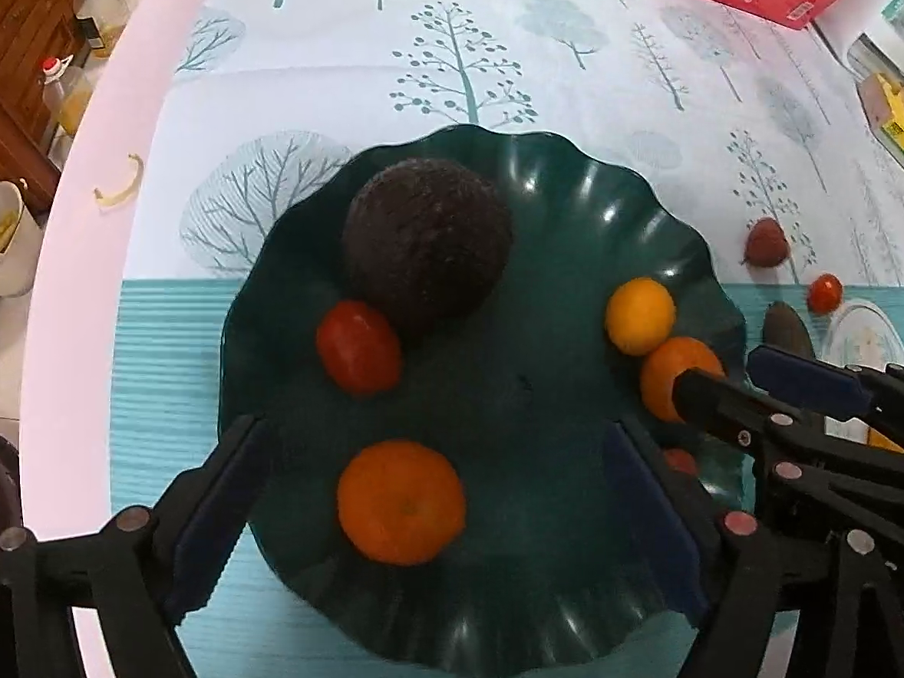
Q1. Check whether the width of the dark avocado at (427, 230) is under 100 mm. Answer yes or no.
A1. yes

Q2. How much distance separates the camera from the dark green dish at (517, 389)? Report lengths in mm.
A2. around 192 mm

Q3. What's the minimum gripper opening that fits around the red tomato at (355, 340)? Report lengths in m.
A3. around 0.028 m

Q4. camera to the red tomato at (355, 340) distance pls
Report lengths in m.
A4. around 0.163 m

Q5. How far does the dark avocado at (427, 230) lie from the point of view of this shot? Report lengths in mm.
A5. around 152 mm

